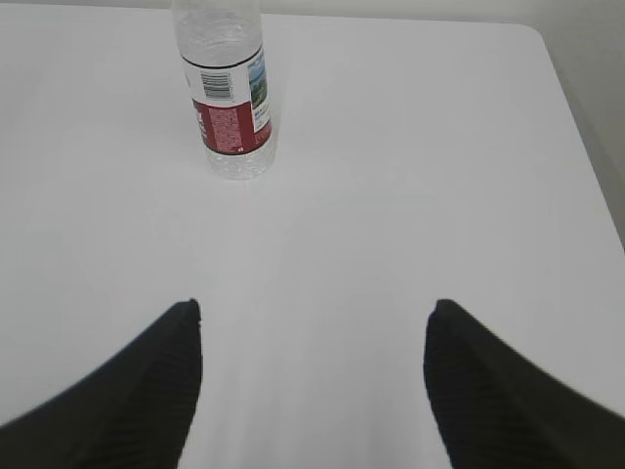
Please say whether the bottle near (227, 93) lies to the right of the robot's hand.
nope
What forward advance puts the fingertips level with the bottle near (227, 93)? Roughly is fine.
27 centimetres.
